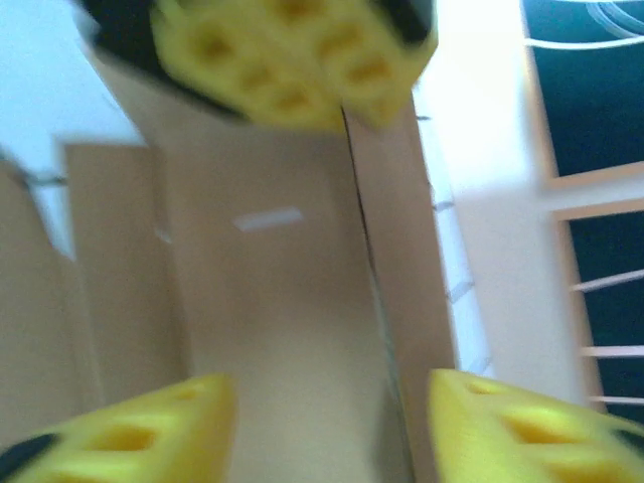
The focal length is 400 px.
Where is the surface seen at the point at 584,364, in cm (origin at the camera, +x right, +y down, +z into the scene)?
(28.1, 12.7, 42.1)

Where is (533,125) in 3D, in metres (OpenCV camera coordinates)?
(0.208, -0.118, 0.386)

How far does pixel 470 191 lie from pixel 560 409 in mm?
408

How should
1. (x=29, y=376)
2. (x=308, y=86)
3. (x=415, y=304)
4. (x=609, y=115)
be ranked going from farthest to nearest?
(x=609, y=115), (x=29, y=376), (x=415, y=304), (x=308, y=86)

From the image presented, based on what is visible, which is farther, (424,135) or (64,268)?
(424,135)

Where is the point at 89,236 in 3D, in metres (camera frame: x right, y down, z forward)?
(-0.110, -0.004, 0.186)

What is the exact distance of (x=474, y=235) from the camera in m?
0.458

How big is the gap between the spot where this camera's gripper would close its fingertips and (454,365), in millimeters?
41

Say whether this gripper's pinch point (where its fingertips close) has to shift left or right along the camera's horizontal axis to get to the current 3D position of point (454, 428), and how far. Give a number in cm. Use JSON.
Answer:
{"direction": "right", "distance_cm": 2.4}

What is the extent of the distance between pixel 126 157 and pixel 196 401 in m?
0.165

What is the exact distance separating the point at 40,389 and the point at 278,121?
0.159 metres

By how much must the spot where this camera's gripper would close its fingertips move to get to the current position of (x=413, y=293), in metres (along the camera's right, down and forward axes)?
(0.022, -0.022, 0.014)

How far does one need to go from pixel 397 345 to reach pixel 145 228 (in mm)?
155

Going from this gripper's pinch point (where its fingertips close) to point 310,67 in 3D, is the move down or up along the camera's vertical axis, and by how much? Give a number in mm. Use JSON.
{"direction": "up", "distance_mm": 69}

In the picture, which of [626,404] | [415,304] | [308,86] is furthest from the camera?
[626,404]

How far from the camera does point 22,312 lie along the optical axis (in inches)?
6.54

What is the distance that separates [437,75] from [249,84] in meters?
0.408

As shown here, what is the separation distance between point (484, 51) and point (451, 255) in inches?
8.36

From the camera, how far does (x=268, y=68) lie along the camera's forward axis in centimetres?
7.7

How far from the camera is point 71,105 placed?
0.191 meters

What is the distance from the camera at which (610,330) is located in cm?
39.6

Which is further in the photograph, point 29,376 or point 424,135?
point 424,135

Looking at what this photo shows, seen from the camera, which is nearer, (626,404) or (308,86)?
(308,86)

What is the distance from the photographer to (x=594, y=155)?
1.190 ft

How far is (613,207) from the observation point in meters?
0.365

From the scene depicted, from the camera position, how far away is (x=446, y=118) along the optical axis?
43.9cm

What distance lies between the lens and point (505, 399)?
0.073 m
